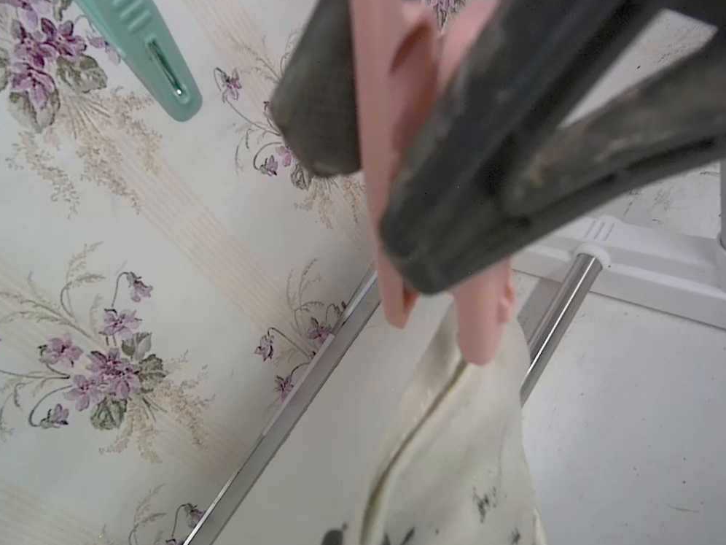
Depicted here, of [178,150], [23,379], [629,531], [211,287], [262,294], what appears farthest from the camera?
[262,294]

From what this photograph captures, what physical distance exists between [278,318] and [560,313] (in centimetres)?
23.3

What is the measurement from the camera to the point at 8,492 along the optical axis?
1.045 ft

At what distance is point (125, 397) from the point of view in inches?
14.14

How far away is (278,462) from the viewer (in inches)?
15.25

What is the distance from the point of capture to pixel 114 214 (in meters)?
0.338

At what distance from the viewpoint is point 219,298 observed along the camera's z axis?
0.398 meters

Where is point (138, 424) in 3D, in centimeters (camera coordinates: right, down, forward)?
(-16.9, 10.7, 36.8)

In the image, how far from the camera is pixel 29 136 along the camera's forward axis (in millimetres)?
299

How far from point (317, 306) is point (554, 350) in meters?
0.217

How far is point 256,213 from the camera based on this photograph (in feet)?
1.344

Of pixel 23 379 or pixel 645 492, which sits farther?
pixel 23 379

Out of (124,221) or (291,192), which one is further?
(291,192)

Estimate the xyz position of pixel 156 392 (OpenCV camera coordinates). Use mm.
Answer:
(-158, 86, 374)

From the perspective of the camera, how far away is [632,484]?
0.852 ft

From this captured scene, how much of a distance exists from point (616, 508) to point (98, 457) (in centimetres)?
33.7

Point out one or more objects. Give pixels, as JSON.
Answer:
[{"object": "teal clip", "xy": [138, 33]}, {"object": "pink clip", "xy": [395, 93]}, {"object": "off-white canvas glove", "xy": [461, 487]}]

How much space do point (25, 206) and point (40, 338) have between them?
80 mm
